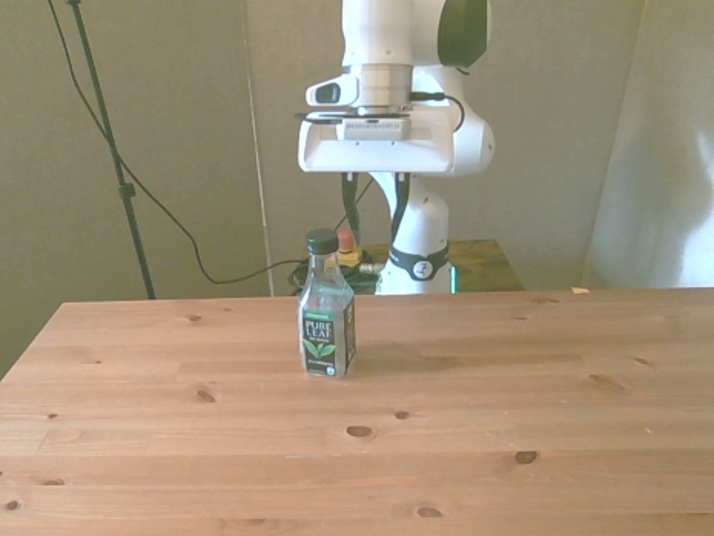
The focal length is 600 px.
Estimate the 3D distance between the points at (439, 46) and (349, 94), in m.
0.143
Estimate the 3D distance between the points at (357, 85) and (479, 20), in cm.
17.8
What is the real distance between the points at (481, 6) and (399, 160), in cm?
20.6
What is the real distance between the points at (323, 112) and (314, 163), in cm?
6.3
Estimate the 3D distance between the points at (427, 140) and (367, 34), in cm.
14.0
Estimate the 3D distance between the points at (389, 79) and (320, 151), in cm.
12.2
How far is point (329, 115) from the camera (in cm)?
73.9
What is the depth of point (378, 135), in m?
0.751
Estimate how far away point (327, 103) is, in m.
0.729
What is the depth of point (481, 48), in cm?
76.7
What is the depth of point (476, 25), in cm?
73.6
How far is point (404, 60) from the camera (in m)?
0.704
